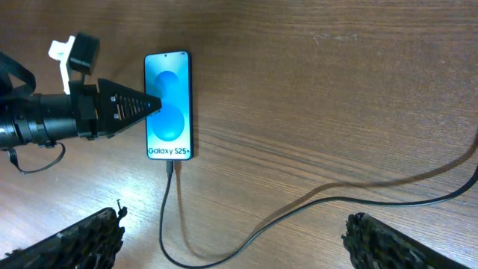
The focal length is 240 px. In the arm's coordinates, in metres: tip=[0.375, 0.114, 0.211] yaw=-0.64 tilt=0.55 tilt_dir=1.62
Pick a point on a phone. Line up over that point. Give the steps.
Phone: at (166, 64)
Going straight down, the gripper lands at: (302, 161)
Error right in the image: about -0.194 m
Error up in the image: about 0.135 m
Image right, in the arm's axes = (cos(yaw), sin(yaw)) = (cos(-0.64), sin(-0.64)) = (0.802, -0.597)
Image up, in the arm's axes = (-sin(yaw), cos(yaw)) = (0.597, 0.802)
Move = error right * image right + error up * image up = -0.194 * (0.802, -0.597) + 0.135 * (0.597, 0.802) = (-0.075, 0.224) m
New position = tip + move = (0.375, 0.114) + (-0.075, 0.224) = (0.300, 0.338) m
Length of the move = sqrt((-0.075)^2 + 0.224^2) = 0.236 m
Lined up to begin with (within 0.02 m)? 0.236 >= 0.02, so no
